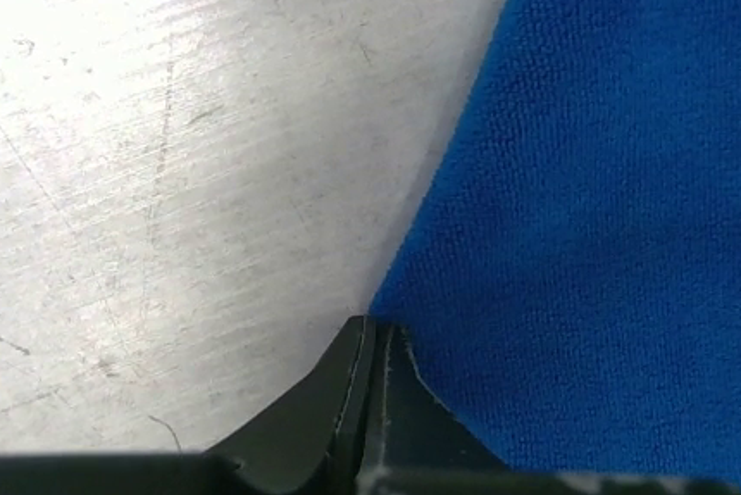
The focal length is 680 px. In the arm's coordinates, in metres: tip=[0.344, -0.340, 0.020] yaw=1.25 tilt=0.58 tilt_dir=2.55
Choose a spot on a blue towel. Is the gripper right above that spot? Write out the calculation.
Blue towel: pixel (674, 261)
Going straight down, the gripper lands at: (375, 337)
Offset right in the picture ≈ 0.066 m
Offset up in the picture ≈ 0.016 m
Picture right, in the arm's axes = (cos(yaw), sin(yaw)) = (cos(1.25), sin(1.25)) = (0.315, 0.949)
Picture up, in the arm's axes = (-sin(yaw), cos(yaw)) = (-0.949, 0.315)
Move = offset right · picture right + offset up · picture up = 0.066 · (0.315, 0.949) + 0.016 · (-0.949, 0.315) = (0.006, 0.068) m
Target = tip + move = (0.344, -0.340) + (0.006, 0.068) = (0.350, -0.272) m
Distance to move = √(0.006² + 0.068²) = 0.068 m
Lined up (within 0.02 m)? 0.068 ≥ 0.02, so no
